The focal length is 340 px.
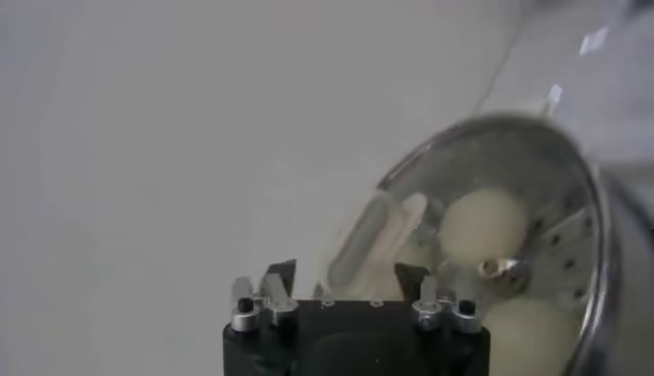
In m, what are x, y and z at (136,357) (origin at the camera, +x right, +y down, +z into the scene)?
(-0.293, 0.255, 0.507)

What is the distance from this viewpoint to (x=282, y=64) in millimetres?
548

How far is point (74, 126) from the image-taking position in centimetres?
44.2

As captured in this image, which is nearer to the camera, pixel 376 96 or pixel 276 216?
pixel 276 216

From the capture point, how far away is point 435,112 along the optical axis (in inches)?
27.05

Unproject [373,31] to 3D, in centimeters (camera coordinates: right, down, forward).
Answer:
(8.1, -28.8, 61.0)

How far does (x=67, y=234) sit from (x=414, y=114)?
23.72 inches

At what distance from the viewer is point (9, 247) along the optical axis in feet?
1.402

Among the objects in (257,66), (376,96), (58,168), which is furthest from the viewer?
(376,96)

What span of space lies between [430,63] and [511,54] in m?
0.241

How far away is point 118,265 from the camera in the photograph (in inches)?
18.77

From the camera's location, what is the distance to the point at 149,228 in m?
0.487

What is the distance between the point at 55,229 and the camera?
445 mm

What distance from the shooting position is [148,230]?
0.486m

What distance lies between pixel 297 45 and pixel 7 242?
0.490 meters

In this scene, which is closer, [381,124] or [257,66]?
[257,66]

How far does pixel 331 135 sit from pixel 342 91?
0.081 meters
